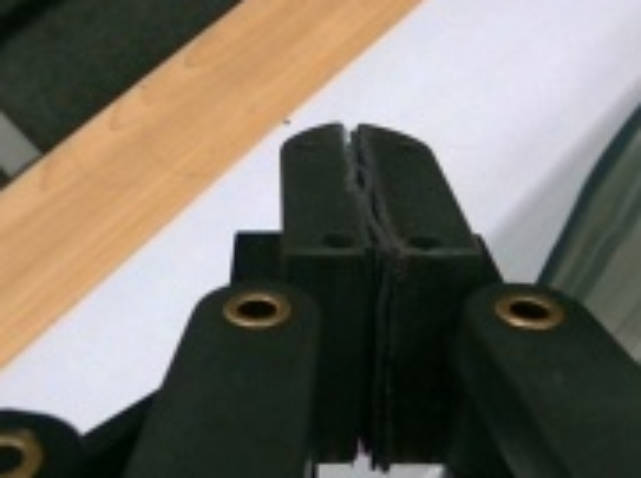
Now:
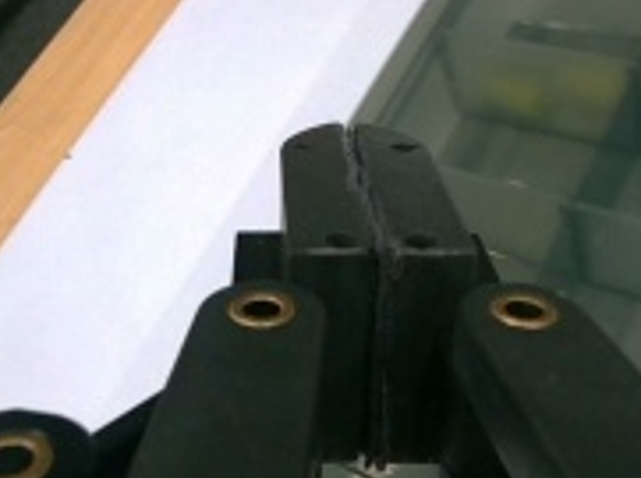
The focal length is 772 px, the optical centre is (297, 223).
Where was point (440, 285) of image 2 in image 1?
on the gripper
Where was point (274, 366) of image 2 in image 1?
on the gripper
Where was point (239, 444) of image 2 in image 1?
on the gripper
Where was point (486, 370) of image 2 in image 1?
on the gripper
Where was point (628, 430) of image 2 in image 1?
on the gripper
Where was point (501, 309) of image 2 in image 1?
on the gripper
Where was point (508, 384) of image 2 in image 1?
on the gripper
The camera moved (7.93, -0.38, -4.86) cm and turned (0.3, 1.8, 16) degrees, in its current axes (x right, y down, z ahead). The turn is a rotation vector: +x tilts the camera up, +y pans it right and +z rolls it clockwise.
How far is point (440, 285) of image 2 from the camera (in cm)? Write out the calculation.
Match in image 1: it moves with the camera, so can't triangulate
Depth ≈ 8.5 cm
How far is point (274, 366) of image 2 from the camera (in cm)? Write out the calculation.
Match in image 1: it moves with the camera, so can't triangulate
Depth ≈ 7.0 cm
